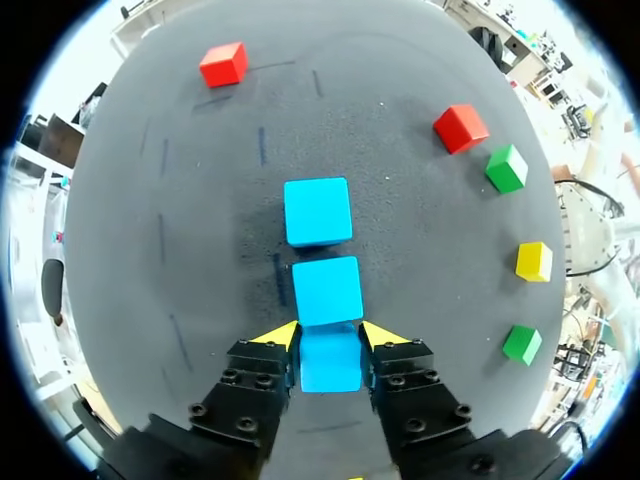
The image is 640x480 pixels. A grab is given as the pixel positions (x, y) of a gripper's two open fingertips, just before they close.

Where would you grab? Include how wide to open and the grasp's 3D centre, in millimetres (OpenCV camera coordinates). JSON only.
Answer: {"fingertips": [[277, 288], [369, 281]], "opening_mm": 52, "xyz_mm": [-3, 23, 115]}

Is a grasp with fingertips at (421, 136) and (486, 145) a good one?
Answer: Yes

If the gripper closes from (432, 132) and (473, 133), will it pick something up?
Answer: Yes

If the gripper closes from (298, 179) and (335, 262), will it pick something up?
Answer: No

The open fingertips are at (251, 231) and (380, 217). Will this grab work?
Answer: Yes

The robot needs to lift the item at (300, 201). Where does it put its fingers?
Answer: [[270, 224], [361, 215]]

